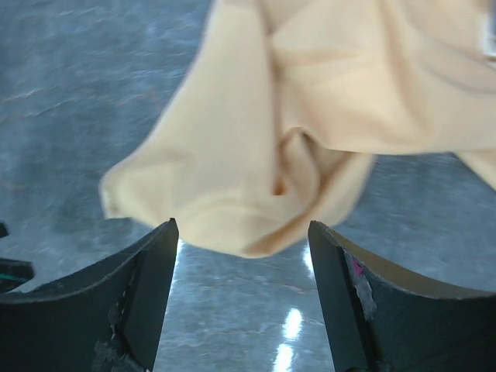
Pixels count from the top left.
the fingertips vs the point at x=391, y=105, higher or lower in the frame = Lower
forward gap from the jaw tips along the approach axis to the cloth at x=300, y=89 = 165 mm
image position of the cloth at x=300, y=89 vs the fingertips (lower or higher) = Higher
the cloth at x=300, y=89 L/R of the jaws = Right
